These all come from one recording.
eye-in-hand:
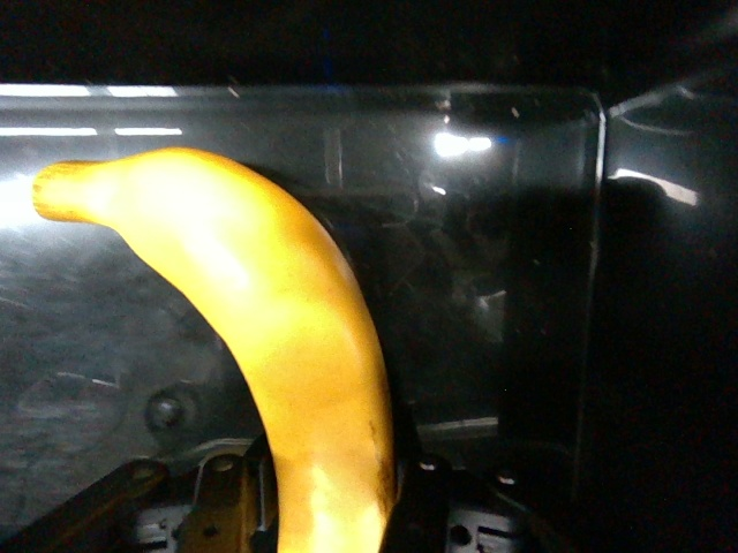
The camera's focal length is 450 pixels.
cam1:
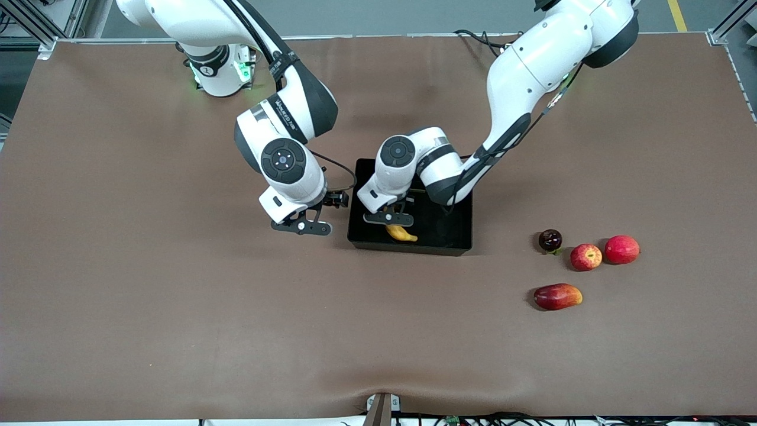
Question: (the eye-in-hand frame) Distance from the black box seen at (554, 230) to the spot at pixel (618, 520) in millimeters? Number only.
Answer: 103

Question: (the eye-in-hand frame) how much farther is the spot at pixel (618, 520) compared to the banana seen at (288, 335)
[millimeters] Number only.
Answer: 53

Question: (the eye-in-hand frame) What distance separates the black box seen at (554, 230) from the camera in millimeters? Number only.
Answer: 151

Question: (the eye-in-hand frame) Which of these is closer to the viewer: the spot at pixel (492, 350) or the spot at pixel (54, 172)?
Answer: spot at pixel (54, 172)

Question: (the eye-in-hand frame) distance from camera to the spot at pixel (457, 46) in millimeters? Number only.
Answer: 122

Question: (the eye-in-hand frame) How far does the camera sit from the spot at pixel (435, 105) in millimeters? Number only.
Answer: 143

